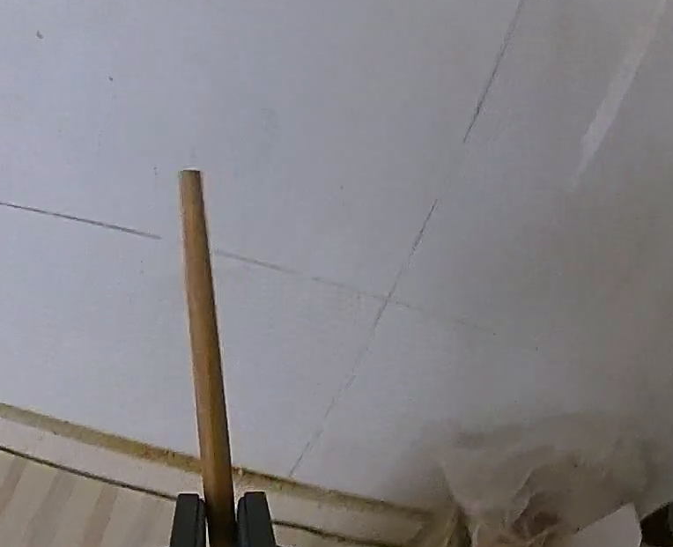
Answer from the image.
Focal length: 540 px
**How far away does the chopstick at (x=205, y=334) sit from the point where this was shot? (Unit: cm) Leave out the unit.**
12.4

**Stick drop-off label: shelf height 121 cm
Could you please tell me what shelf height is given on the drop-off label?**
The shelf height given on the label is 121 cm.

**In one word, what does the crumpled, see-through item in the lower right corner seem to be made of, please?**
Plastic

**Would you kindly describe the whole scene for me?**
A gripper at the bottom edge holds a brown stick in front of a pale, flat surface marked with thin dark lines that cross. A crumpled, see-through sheet lies in the lower right corner, and a striped area shows in the lower left.

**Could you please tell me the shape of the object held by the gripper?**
Long, thin and straight

